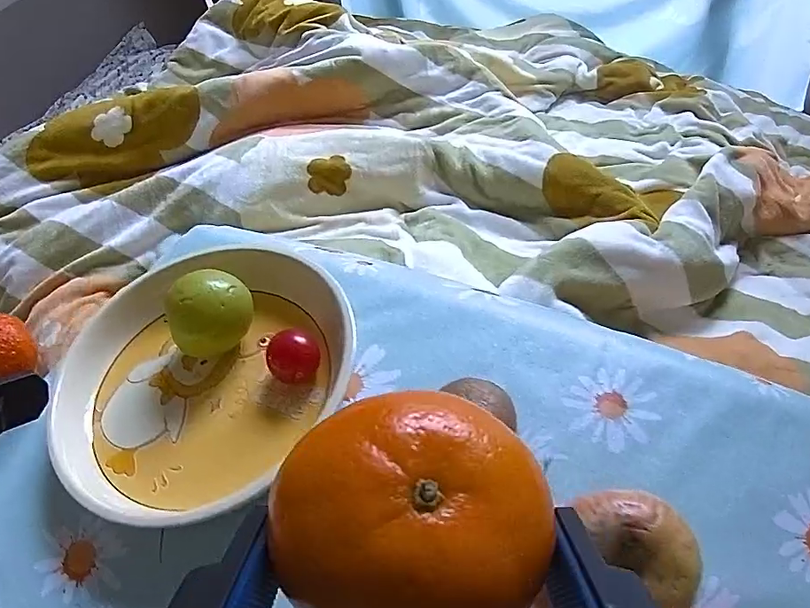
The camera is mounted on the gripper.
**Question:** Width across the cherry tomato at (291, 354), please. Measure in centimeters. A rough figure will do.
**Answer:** 3 cm

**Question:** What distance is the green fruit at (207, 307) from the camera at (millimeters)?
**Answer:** 295 mm

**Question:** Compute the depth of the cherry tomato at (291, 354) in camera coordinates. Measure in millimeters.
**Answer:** 296 mm

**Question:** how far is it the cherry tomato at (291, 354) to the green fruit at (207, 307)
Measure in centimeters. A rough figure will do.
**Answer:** 6 cm

